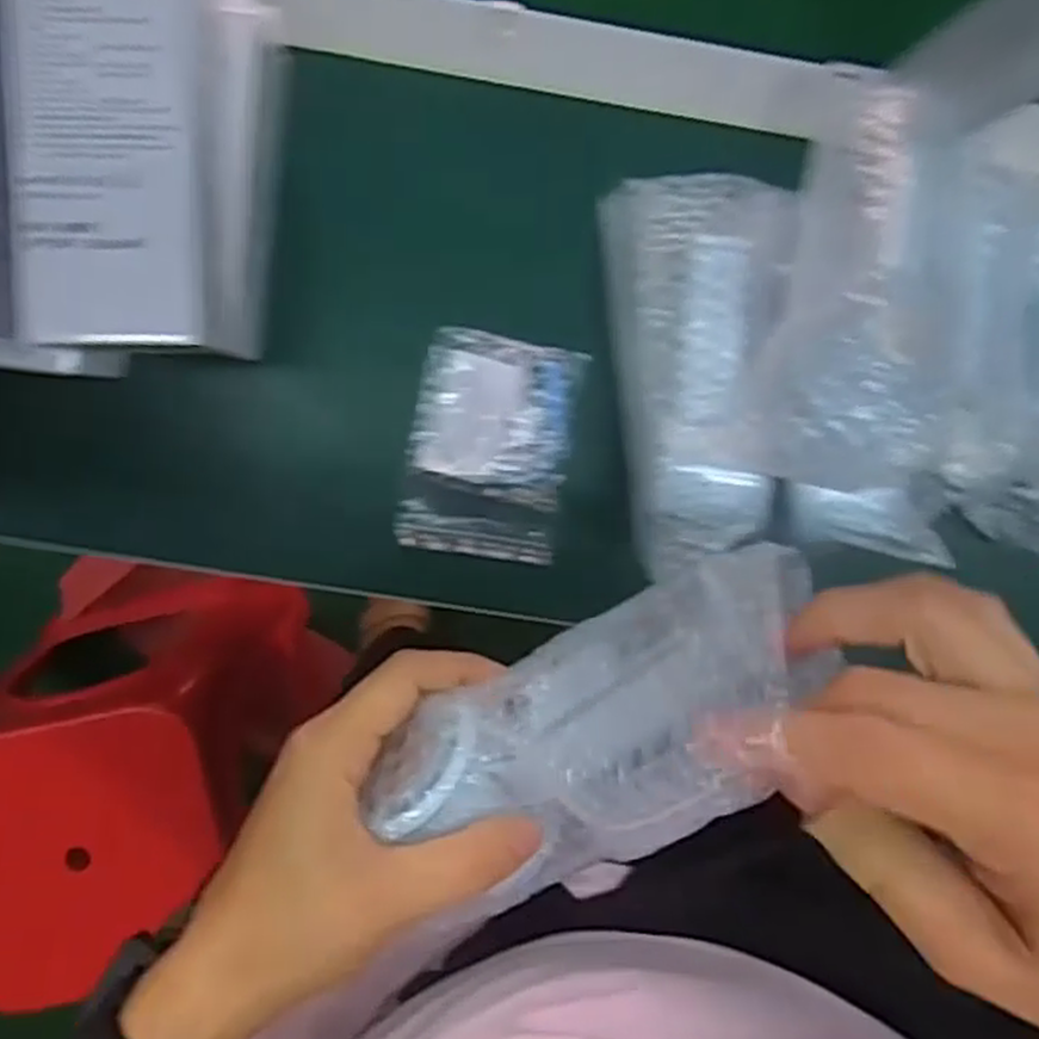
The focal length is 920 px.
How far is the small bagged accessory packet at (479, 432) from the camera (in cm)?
53.5
